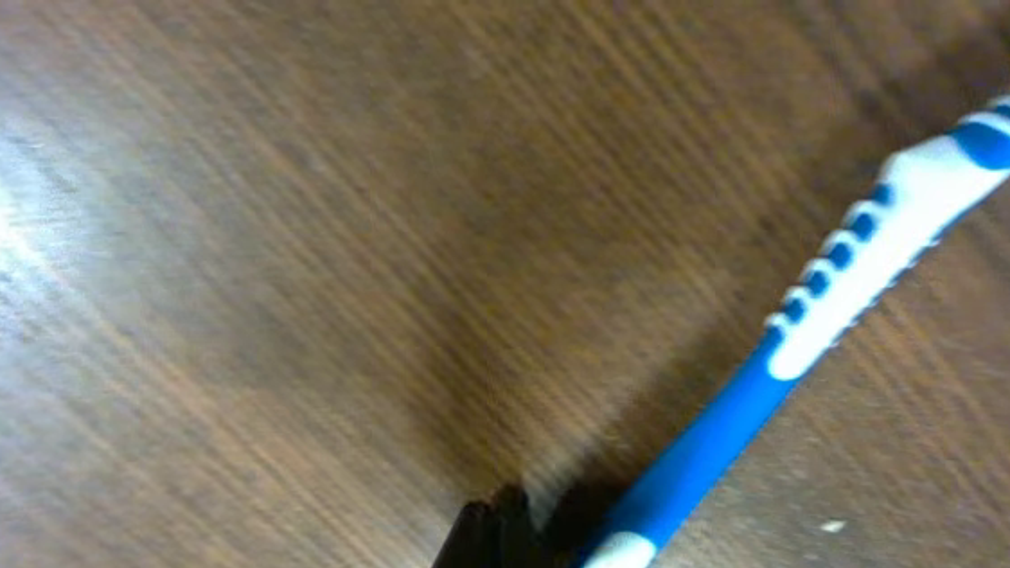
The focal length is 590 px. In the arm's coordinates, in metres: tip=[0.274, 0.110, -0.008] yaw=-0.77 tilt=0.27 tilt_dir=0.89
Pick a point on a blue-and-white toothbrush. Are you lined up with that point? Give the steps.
Blue-and-white toothbrush: at (942, 173)
Spot straight below the gripper: (494, 517)
Offset right in the picture ≈ 0.058 m
Offset up in the picture ≈ 0.058 m
Picture right, in the arm's axes = (cos(yaw), sin(yaw)) = (cos(-0.77), sin(-0.77)) = (0.718, -0.696)
Picture up, in the arm's axes = (-sin(yaw), cos(yaw)) = (0.696, 0.718)
Move = offset right × picture right + offset up × picture up = 0.058 × (0.718, -0.696) + 0.058 × (0.696, 0.718) = (0.082, 0.001) m
New position = tip + move = (0.274, 0.110) + (0.082, 0.001) = (0.356, 0.111) m
Distance to move = √(0.082² + 0.001²) = 0.082 m
Lined up (within 0.02 m)? 0.082 ≥ 0.02, so no
